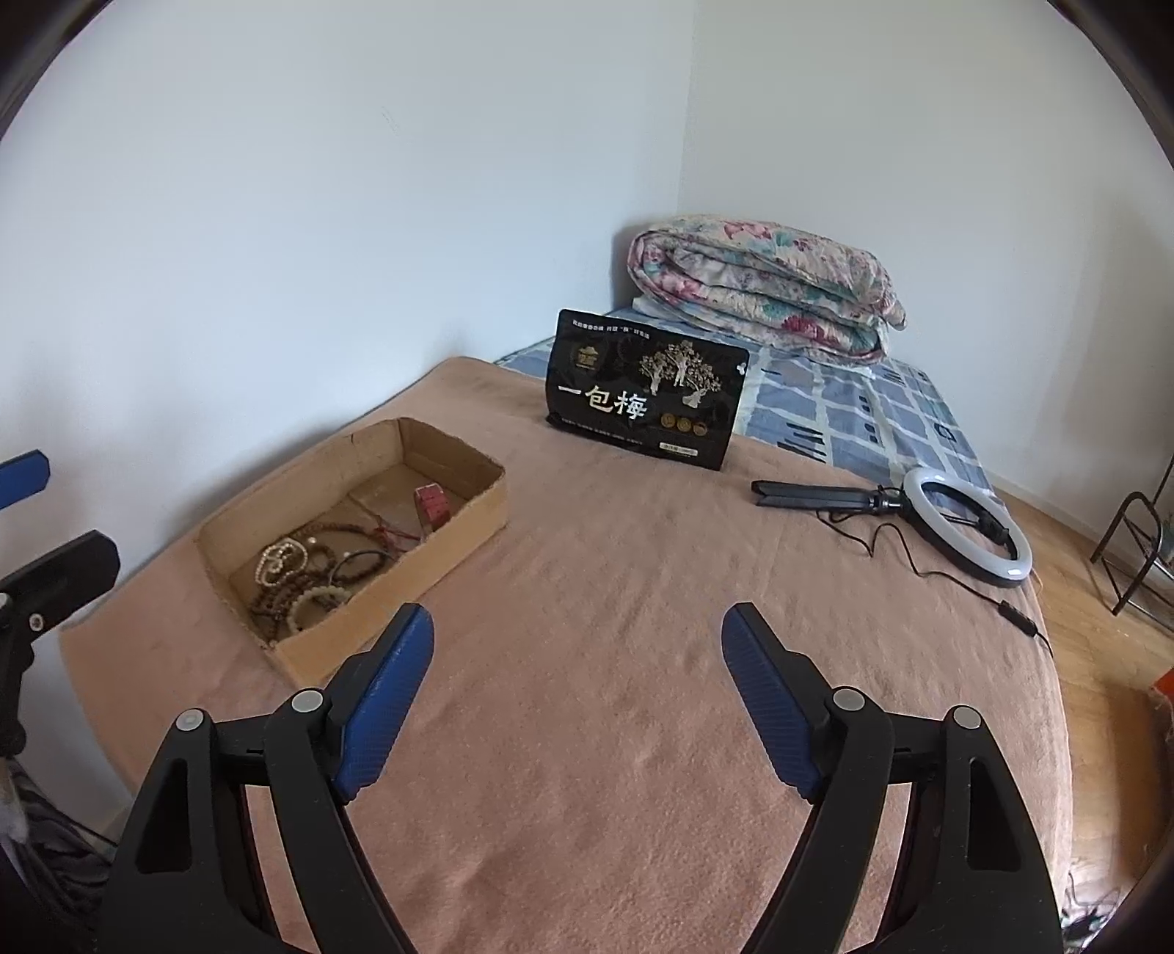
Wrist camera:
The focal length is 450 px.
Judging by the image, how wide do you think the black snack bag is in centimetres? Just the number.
14.9
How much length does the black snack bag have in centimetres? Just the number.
23.2
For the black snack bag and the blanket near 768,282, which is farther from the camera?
blanket
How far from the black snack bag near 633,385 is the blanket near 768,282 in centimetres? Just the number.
73.1
